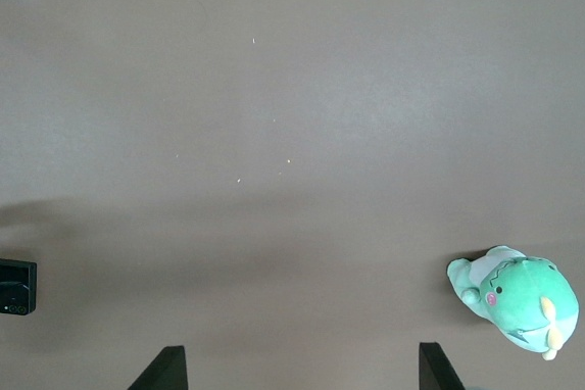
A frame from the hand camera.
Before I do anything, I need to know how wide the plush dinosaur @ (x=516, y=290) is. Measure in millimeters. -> 94 mm
